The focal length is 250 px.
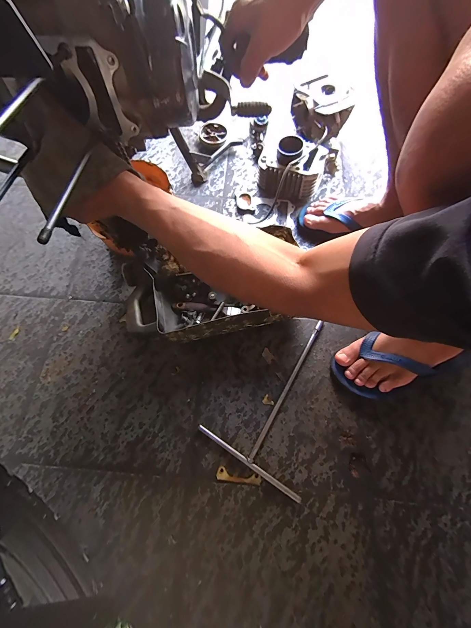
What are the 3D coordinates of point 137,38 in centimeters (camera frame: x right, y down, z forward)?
(-9.0, -25.5, 23.3)

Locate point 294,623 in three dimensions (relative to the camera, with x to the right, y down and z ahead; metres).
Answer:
(0.083, 0.435, 0.354)

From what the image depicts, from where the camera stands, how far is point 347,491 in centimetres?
40.2

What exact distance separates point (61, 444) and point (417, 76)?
0.735 m

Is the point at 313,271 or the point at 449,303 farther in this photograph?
the point at 313,271

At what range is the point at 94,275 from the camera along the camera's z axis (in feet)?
1.798

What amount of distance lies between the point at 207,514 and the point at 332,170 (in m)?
0.770

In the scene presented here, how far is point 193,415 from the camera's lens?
449mm

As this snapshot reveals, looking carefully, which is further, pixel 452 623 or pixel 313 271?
pixel 452 623

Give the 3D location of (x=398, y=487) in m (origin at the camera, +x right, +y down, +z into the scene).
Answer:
(0.264, 0.280, 0.408)

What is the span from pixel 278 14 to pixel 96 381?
59.4 cm

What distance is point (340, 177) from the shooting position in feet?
2.098

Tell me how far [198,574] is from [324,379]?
357 mm

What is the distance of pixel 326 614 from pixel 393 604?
0.102 meters

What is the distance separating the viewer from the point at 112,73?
248 mm

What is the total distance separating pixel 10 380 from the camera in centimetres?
46.9

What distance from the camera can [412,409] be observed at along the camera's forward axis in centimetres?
44.3

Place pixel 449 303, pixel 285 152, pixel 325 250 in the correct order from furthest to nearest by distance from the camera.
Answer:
pixel 285 152 → pixel 325 250 → pixel 449 303

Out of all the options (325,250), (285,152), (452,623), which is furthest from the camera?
(285,152)

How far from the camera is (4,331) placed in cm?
50.4

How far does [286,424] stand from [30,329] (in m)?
0.529

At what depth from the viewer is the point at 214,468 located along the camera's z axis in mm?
418

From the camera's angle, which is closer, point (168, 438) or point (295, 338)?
point (168, 438)
